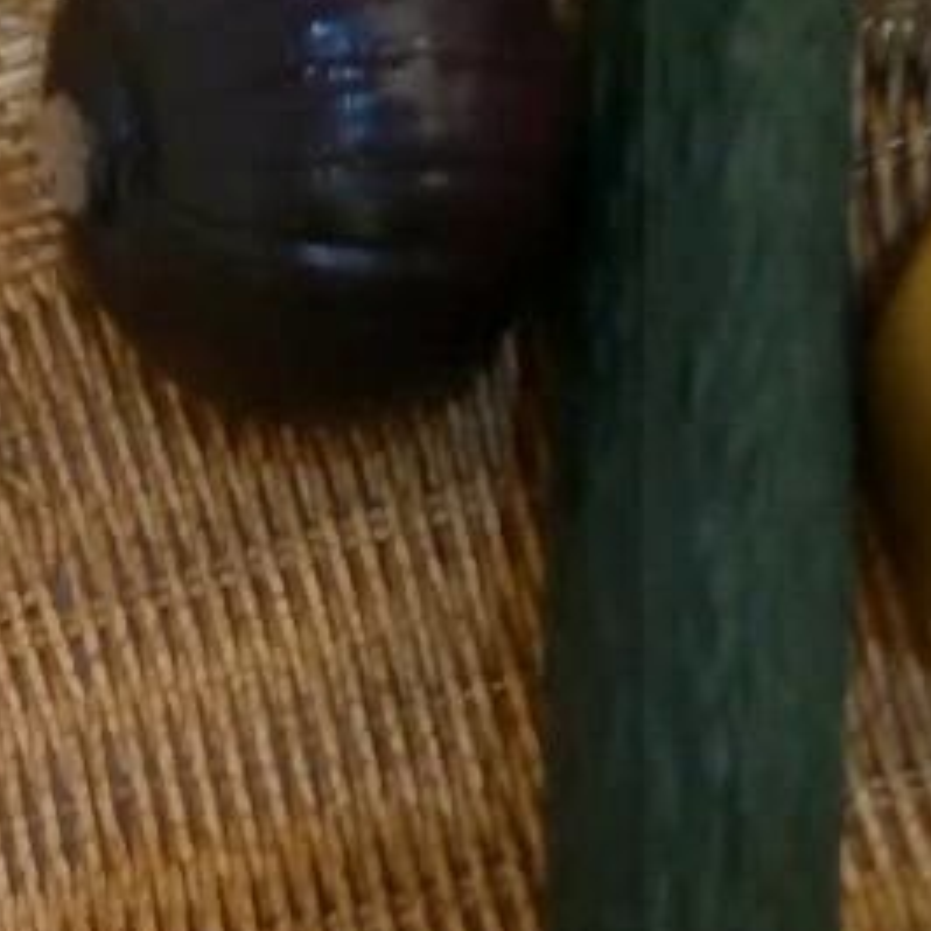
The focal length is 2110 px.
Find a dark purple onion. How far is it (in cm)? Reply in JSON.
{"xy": [306, 61], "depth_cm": 27.7}
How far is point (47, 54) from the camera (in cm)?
30.5
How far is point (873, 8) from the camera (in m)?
0.327
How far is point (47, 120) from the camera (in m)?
0.300
